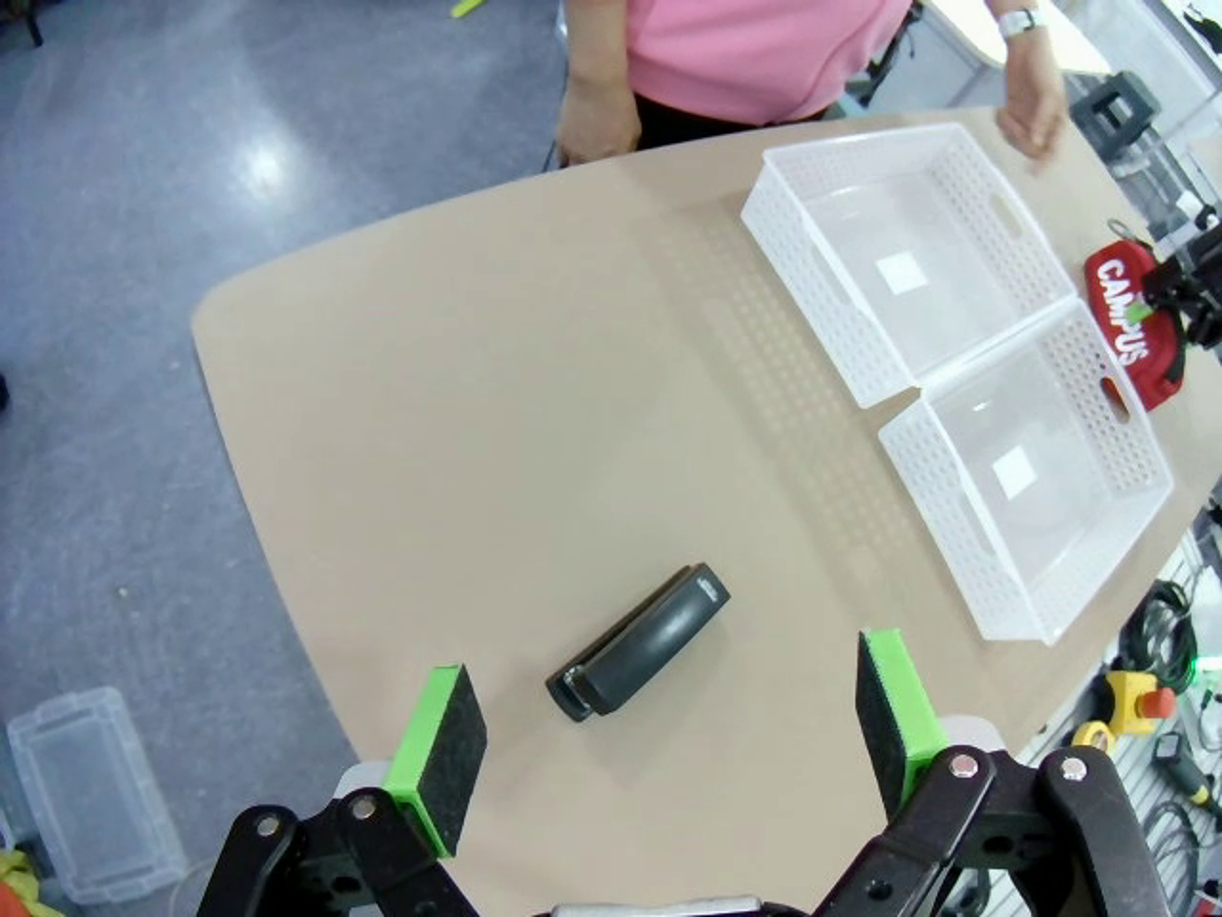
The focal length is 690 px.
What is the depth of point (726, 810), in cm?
40.6
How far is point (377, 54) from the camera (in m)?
1.646
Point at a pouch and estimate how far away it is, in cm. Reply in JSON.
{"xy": [1127, 325], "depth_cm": 63.1}
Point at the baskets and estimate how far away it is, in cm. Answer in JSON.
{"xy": [934, 518], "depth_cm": 49.9}
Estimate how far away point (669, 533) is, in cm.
45.4
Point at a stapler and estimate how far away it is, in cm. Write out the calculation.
Pixel: (642, 640)
Opposite edges: (563, 709), (720, 581)
Size in pixels = sqrt((720 - 563)^2 + (709 - 581)^2) = 203 px
Physical size ≈ 12.1 cm
Distance = focal length * physical size / size in pixels = 690 * 12.1 / 203 = 41.1 cm
